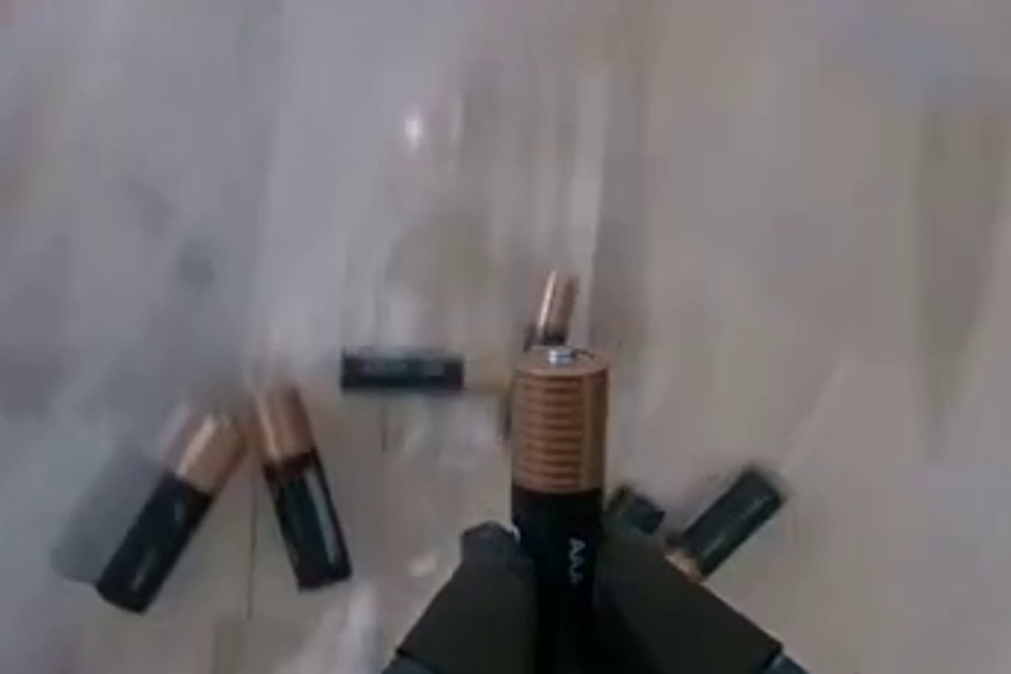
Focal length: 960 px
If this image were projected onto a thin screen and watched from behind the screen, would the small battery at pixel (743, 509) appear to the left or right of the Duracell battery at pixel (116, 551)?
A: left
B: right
A
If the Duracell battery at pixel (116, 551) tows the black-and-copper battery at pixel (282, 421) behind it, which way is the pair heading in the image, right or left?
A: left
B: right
A
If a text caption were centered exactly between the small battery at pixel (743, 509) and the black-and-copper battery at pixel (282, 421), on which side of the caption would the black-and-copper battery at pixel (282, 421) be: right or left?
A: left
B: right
A
